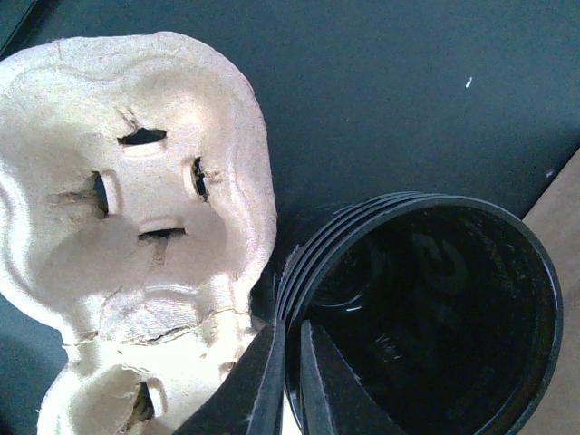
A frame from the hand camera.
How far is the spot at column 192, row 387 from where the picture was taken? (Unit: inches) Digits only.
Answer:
7.2
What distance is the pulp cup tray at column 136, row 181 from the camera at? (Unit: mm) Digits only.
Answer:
167
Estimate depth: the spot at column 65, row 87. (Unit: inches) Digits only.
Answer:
5.0
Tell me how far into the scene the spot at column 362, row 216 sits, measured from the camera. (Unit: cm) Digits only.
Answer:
10.2
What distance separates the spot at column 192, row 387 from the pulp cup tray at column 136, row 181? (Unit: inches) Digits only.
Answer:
4.3
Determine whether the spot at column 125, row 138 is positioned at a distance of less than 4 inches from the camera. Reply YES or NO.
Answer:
NO
